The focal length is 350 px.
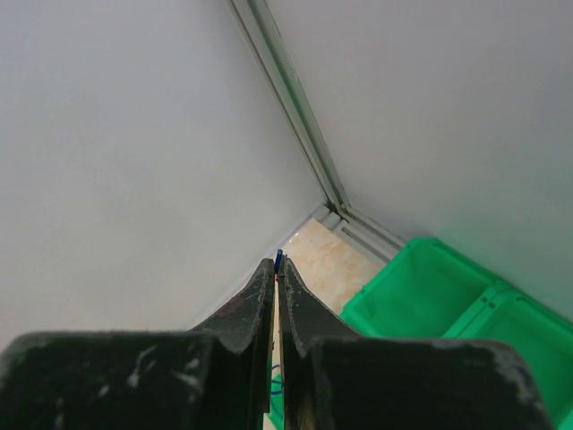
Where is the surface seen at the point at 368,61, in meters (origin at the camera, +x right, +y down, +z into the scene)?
(0.082, -0.156, 0.347)

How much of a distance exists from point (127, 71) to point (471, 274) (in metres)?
0.48

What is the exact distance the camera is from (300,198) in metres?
0.64

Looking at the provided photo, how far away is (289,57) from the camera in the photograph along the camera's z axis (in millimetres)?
454

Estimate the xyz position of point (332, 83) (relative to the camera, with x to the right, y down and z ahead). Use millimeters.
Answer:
(56, -163, 425)

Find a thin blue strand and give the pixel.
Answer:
[279,256]

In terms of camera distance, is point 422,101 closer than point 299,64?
Yes

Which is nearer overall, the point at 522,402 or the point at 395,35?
the point at 522,402

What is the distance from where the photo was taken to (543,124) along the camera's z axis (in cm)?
25.3

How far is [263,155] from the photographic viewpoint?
1.778 ft

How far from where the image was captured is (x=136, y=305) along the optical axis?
21.04 inches

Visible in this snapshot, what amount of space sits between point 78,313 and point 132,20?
0.38 meters

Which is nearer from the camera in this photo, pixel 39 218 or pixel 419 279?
pixel 39 218

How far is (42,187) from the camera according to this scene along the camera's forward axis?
0.38 m

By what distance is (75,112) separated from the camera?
14.20 inches

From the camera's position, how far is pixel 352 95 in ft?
1.35

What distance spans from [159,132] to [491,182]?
370 millimetres

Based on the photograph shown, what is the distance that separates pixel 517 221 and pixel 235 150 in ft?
1.17
